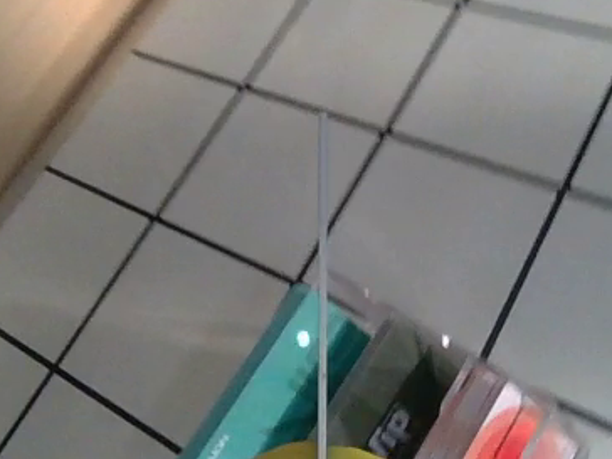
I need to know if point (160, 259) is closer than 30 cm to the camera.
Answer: Nope
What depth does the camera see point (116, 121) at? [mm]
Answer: Point (116, 121) sits about 433 mm away.
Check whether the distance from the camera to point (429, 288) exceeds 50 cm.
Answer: Nope
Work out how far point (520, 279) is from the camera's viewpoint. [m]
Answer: That's 0.314 m.
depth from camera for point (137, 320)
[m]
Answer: The depth is 0.359 m.
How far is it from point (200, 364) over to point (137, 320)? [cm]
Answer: 4.8 cm
